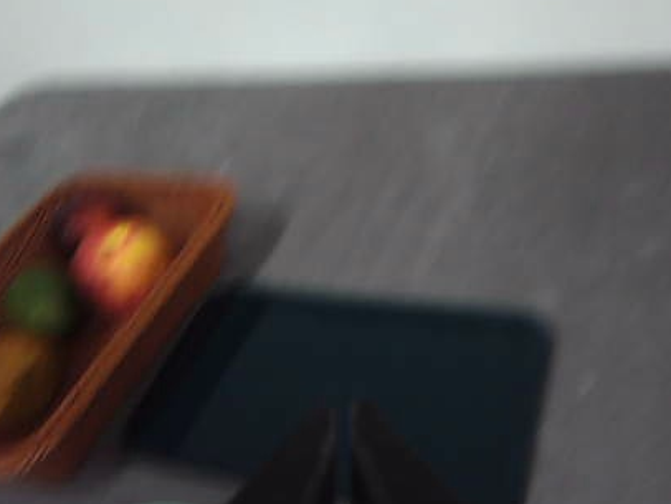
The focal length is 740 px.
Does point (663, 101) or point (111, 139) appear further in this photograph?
point (111, 139)

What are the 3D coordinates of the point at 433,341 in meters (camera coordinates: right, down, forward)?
(0.068, 0.061, 0.511)

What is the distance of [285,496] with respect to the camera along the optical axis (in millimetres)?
90

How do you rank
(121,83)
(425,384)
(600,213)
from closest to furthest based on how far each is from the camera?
(425,384)
(600,213)
(121,83)

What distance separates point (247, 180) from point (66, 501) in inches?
13.34

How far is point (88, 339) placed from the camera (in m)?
0.588

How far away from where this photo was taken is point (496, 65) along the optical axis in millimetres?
763

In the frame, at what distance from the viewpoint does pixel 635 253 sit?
0.529m

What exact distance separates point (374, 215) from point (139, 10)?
0.440 meters

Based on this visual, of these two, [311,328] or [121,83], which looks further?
[121,83]

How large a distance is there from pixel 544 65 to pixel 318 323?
379 millimetres

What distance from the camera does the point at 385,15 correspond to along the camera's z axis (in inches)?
30.28

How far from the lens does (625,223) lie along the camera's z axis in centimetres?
55.4

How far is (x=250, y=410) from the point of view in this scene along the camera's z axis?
0.506m

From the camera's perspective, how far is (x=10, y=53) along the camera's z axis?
999 mm

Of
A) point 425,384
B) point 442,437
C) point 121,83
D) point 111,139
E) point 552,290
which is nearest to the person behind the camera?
point 442,437

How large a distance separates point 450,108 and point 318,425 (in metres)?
0.652

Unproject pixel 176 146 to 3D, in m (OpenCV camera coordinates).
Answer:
(-0.172, -0.115, 0.805)

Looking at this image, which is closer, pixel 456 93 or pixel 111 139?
pixel 456 93

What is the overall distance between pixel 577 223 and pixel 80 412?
0.377 meters

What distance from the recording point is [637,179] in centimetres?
58.7

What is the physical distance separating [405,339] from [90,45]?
2.104 ft

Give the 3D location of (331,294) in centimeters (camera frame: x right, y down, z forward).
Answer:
(-0.3, 3.3, 57.1)
